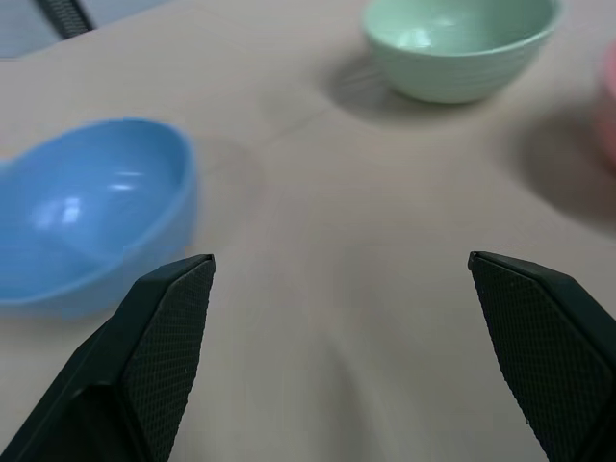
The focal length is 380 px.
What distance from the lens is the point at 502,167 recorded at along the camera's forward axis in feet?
0.78

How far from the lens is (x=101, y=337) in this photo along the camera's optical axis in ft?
0.20

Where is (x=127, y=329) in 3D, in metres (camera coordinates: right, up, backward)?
(-0.030, -0.016, -0.063)

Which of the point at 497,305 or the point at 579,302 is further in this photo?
the point at 497,305

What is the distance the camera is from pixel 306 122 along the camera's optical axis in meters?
0.30

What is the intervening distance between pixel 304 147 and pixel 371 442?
20.3cm

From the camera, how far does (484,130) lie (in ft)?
0.86

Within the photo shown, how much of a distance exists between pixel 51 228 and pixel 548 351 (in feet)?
0.91

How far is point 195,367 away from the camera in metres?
0.08

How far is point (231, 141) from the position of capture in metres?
0.31

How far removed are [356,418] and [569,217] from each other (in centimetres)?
15.9

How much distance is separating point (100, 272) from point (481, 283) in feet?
0.51

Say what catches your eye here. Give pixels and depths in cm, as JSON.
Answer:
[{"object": "blue bowl", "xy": [82, 213], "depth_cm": 25.8}]

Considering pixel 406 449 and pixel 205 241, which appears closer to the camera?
pixel 406 449

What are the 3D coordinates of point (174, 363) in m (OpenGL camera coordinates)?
(-0.026, -0.025, -0.072)

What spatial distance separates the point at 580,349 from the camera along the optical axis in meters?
0.06

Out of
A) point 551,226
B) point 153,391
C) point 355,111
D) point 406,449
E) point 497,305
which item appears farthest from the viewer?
point 355,111

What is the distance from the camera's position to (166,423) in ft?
0.22
